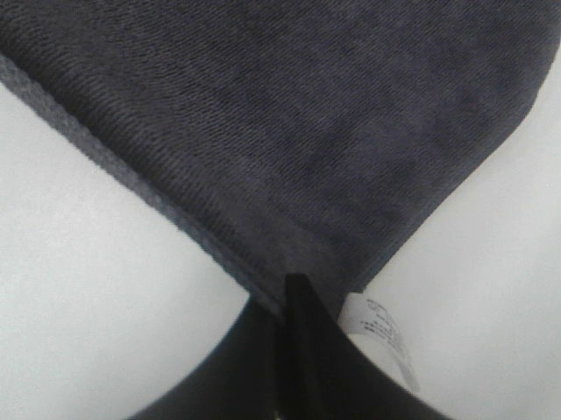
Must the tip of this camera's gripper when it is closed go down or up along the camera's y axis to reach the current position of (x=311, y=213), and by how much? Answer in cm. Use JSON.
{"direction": "up", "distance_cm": 2.5}

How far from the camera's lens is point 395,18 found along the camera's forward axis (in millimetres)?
152

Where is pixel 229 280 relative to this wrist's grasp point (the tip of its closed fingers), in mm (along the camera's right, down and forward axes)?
(-16, -5, 15)

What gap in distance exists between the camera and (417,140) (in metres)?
0.15

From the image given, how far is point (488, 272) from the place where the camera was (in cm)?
15.1

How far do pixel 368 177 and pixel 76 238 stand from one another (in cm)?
9.3

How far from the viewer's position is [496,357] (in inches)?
5.75

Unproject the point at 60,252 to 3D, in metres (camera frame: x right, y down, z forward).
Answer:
(-0.062, 0.016, 0.125)

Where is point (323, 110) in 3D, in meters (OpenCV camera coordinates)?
(0.014, -0.028, 0.144)

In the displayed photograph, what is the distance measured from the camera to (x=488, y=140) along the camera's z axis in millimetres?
157

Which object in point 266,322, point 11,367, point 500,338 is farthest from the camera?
point 500,338

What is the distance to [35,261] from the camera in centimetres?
12.4

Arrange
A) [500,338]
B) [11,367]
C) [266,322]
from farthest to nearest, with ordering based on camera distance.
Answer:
[500,338], [11,367], [266,322]

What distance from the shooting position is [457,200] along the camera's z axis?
6.17 inches

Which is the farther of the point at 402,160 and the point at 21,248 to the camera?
the point at 402,160

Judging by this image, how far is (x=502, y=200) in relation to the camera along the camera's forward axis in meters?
0.16

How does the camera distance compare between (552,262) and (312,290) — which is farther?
(552,262)

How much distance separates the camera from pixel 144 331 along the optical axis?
0.415ft

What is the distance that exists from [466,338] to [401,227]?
41 millimetres

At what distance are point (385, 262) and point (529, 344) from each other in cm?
5.6

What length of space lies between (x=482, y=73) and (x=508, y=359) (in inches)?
3.90

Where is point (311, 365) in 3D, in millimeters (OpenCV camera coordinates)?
(5, 29, 75)

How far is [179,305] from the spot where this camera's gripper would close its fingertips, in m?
0.03

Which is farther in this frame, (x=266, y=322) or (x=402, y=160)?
(x=402, y=160)

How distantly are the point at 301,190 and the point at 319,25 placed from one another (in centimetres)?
5.5

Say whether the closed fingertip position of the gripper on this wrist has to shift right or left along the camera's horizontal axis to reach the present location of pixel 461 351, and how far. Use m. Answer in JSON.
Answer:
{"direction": "right", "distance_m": 0.059}

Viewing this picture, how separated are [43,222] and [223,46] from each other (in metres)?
0.07
